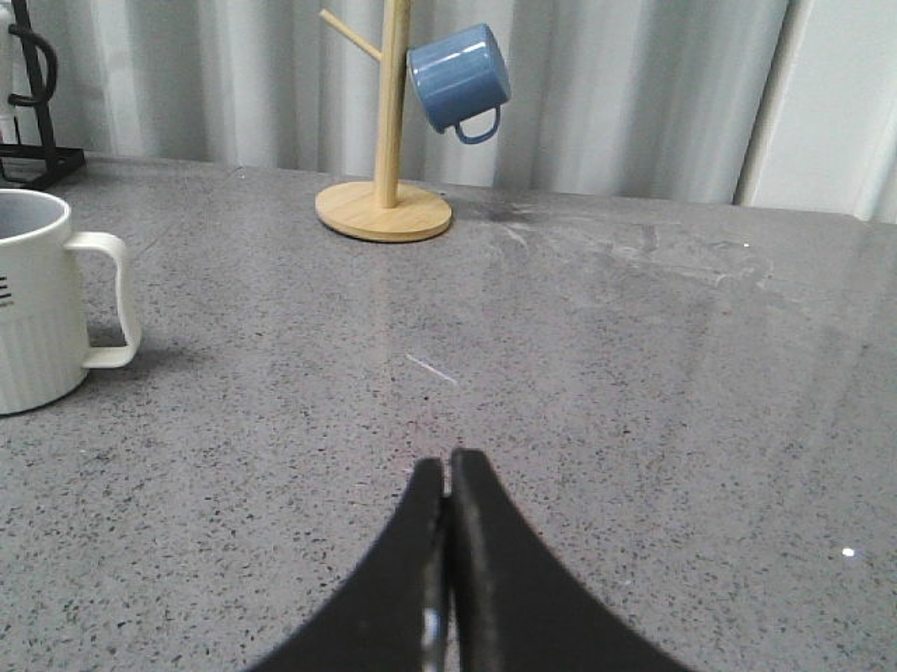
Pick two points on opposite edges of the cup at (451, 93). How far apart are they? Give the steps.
Real span ≈ 7.4 cm
Edge pixels: (422, 104), (506, 73)
Span in the image = √((506 - 422)² + (104 - 73)²) = 90 px
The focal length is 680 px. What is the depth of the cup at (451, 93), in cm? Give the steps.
Distance = focal length × real span / span in the image = 680 × 7.4 / 90 = 55.9 cm
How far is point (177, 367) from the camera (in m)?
0.395
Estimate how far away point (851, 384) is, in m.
0.436
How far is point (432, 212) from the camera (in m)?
0.624
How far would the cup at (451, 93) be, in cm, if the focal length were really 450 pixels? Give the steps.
Distance = focal length × real span / span in the image = 450 × 7.4 / 90 = 37.0 cm
